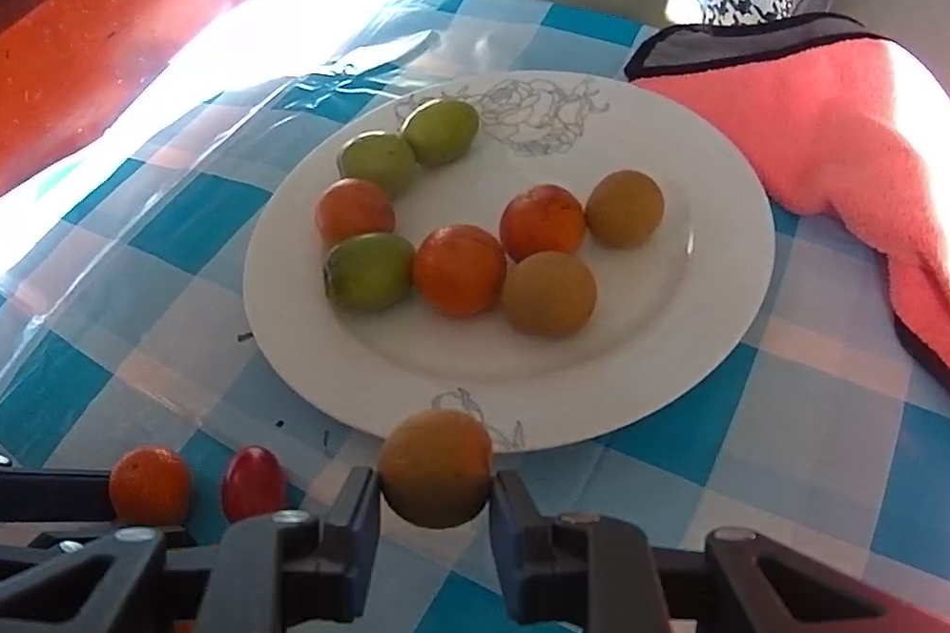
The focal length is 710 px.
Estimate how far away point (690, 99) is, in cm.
30.3
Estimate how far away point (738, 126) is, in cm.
28.8
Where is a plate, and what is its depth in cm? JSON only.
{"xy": [715, 174], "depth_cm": 26.5}
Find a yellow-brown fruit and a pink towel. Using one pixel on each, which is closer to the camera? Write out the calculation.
Yellow-brown fruit: at (437, 469), depth ≈ 13.7 cm
Pink towel: at (917, 174), depth ≈ 20.8 cm
Depths: 13.7 < 20.8
Answer: yellow-brown fruit
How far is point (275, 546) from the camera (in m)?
0.087
